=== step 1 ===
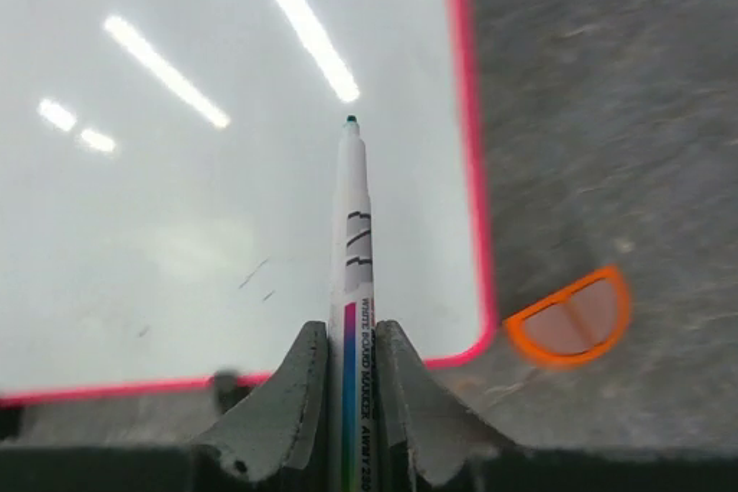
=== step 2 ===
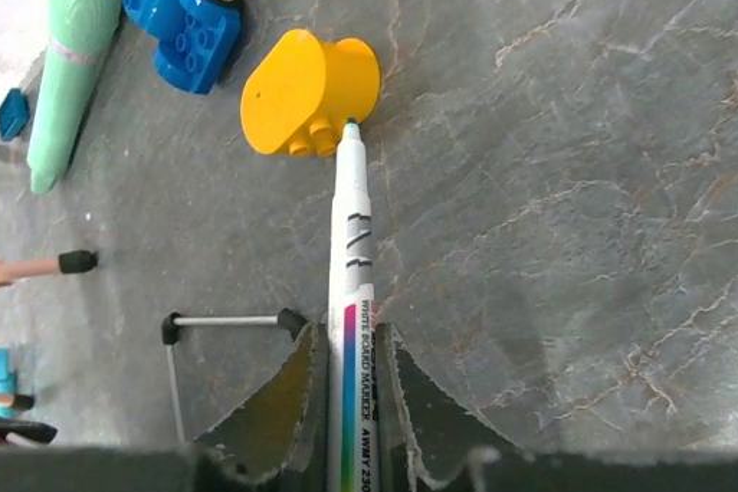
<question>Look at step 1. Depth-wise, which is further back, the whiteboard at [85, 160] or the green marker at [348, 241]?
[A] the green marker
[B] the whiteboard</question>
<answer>B</answer>
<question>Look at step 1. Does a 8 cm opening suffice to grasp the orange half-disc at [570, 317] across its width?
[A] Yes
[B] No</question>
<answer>A</answer>
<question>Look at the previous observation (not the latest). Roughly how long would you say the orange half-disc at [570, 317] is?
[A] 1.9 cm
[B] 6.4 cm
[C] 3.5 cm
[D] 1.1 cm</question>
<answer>B</answer>
